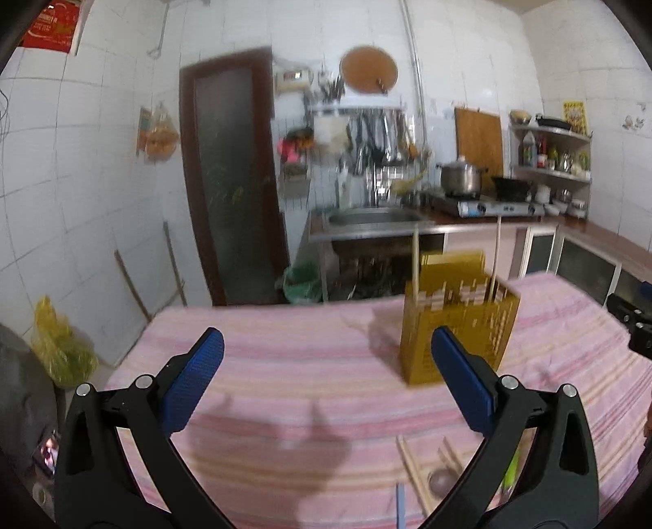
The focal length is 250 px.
Which has the lower depth value, point column 277, row 466 or the yellow utensil holder at column 459, row 322?
point column 277, row 466
what depth is point column 474, row 204 at
No need to be exact. Say it as you would aloud.
one hundred seven centimetres
please estimate depth for point column 428, row 433
No need to be exact. Say it as you would aloud.
twenty-three centimetres
Camera-to-point column 196, row 286 range? No need to be exact. Say it as you would aloud.
one hundred seventy-one centimetres
Find out if point column 240, row 252 is farther than 69 centimetres from the camera
yep
Point column 476, row 176 — depth? No need to be exact. Say it as you would aloud.
one hundred ten centimetres
Quick check: how far is point column 474, row 204 from the yellow utensil holder at column 459, row 322? No need to be exact. Say it as you would aloud.
one hundred six centimetres
I'd like to know the distance between point column 277, row 466 and point column 196, row 286. No need to be exact. Say it as you would aloud.
one hundred seventy-seven centimetres
